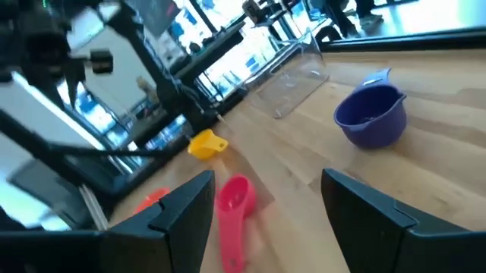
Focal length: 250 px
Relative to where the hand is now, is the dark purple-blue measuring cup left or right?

The dark purple-blue measuring cup? right.

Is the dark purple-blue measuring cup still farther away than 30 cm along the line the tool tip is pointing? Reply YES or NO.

NO

